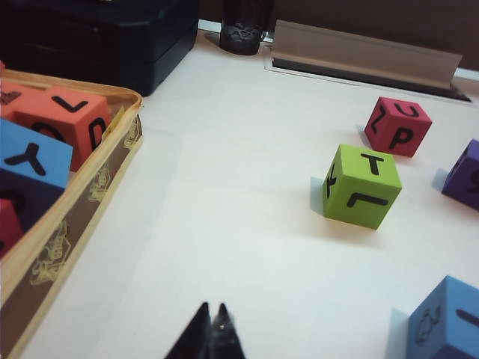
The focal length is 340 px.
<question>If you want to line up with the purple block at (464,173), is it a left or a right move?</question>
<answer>right</answer>
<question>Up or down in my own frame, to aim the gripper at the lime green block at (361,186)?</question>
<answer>down</answer>
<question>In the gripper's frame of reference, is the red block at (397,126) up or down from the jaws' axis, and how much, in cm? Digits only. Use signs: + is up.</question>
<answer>-5.9</answer>
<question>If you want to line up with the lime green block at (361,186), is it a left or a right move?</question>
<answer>right</answer>
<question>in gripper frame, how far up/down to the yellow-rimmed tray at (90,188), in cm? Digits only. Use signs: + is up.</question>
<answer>-4.4</answer>
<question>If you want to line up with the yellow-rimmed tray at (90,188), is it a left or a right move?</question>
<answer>left</answer>
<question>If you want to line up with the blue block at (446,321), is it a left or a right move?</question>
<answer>right</answer>
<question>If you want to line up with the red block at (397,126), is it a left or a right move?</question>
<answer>right</answer>
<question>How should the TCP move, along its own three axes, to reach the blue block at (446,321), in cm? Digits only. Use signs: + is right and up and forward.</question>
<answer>11.9, -7.9, 6.2</answer>
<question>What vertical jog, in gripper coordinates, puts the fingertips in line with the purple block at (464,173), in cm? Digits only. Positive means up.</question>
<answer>-8.6</answer>
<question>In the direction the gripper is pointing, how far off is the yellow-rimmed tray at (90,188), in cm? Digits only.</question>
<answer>14.6</answer>
